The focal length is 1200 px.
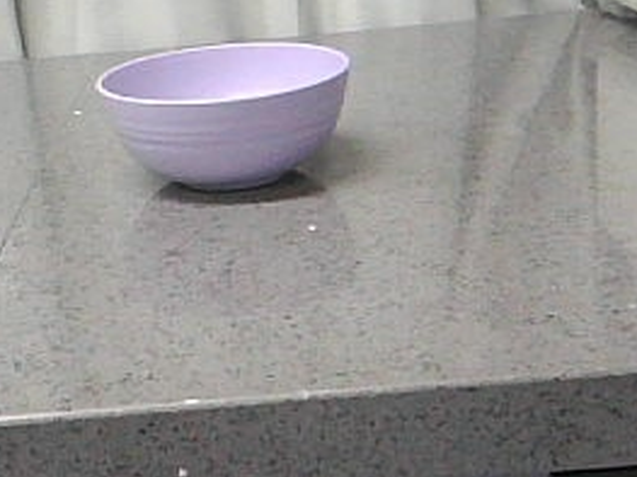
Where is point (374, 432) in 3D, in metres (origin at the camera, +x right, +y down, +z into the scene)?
(0.020, 0.068, 0.420)

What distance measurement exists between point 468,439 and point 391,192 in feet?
0.695

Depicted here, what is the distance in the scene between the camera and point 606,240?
53.0 cm

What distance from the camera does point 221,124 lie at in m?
0.582

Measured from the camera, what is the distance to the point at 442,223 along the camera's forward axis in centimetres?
56.3

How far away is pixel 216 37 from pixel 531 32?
10.19 inches

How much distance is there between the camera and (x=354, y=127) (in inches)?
28.77

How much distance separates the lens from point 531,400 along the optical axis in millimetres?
420

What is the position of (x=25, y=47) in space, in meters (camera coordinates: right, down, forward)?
(-0.245, -0.160, 1.011)

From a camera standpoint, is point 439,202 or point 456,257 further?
point 439,202

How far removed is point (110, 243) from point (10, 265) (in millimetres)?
48

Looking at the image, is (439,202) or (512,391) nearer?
(512,391)

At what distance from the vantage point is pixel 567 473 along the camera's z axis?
0.458m

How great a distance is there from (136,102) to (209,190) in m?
0.065

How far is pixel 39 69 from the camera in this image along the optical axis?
961mm

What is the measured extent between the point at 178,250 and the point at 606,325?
202mm

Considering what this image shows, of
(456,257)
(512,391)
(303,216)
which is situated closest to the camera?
(512,391)

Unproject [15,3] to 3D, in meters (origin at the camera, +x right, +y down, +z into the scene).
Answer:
(-0.249, -0.193, 0.993)

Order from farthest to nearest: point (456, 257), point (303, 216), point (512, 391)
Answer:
point (303, 216) → point (456, 257) → point (512, 391)

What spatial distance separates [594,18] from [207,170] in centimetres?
48.9

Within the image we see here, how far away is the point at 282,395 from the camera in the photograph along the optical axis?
415mm

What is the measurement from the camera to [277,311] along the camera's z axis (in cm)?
48.3
